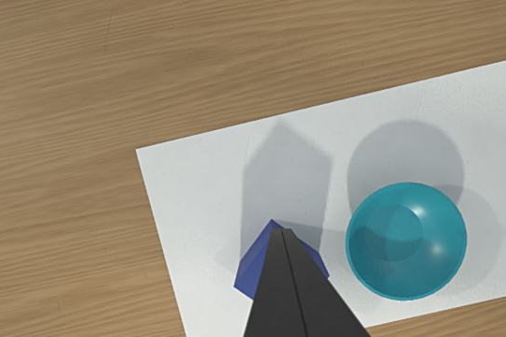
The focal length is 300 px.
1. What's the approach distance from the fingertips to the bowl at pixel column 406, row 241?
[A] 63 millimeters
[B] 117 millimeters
B
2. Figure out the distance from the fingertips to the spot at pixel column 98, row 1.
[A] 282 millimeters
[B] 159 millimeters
A
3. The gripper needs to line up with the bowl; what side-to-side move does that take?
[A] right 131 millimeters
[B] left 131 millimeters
A
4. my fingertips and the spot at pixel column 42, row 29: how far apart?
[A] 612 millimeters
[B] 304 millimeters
B
